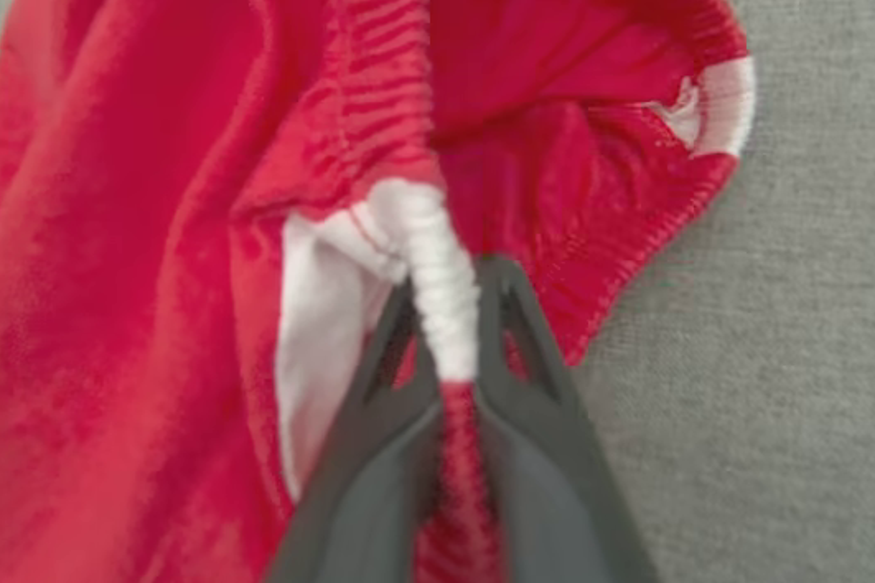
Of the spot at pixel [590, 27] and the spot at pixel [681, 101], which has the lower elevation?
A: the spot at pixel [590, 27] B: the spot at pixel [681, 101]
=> B
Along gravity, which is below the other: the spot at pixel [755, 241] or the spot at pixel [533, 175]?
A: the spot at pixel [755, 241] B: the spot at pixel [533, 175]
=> A
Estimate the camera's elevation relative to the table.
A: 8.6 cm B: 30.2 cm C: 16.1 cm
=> C
